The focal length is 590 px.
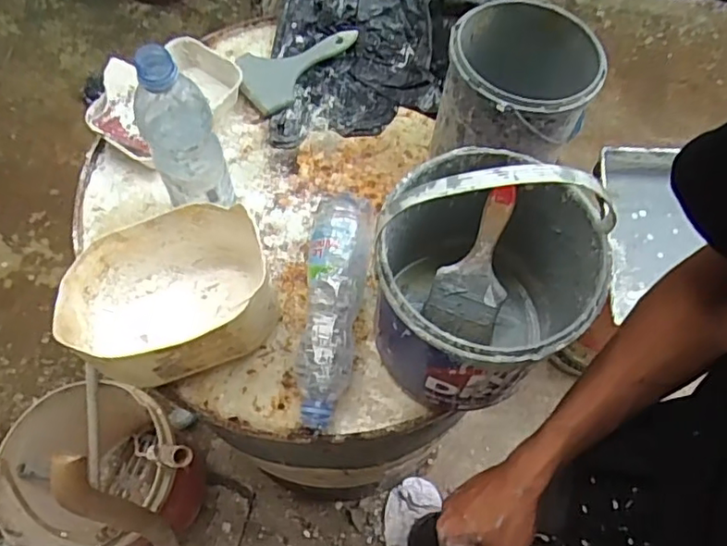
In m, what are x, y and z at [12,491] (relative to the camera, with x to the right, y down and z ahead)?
(-0.664, 0.414, 1.121)

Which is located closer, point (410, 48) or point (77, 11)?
point (410, 48)

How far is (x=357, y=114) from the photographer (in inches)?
30.18

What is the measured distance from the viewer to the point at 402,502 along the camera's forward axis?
141.6 centimetres

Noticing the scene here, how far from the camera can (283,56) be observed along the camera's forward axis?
31.37 inches

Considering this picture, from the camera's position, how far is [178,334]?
2.046ft

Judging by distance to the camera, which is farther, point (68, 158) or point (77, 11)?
point (77, 11)

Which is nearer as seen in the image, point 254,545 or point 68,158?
point 254,545

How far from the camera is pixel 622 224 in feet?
3.963

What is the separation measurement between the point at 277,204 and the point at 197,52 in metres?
0.244

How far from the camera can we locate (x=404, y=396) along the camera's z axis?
61.9cm

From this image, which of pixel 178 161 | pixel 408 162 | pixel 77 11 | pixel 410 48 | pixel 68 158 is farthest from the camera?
pixel 77 11

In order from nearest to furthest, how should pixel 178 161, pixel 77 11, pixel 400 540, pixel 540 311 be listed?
pixel 178 161
pixel 540 311
pixel 400 540
pixel 77 11

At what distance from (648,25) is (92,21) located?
6.650 feet

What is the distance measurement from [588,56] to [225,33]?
48.3cm

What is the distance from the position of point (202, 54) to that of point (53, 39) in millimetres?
1671

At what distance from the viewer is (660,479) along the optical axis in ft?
1.491

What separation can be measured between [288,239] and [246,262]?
5.4 cm

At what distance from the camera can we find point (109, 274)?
2.020ft

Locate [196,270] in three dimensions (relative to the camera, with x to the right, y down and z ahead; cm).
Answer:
(-18.4, -0.3, 65.5)

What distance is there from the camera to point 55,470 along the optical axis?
2.259ft

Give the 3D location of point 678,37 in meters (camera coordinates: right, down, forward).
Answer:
(1.168, -0.873, 2.200)

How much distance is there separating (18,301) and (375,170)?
4.464ft
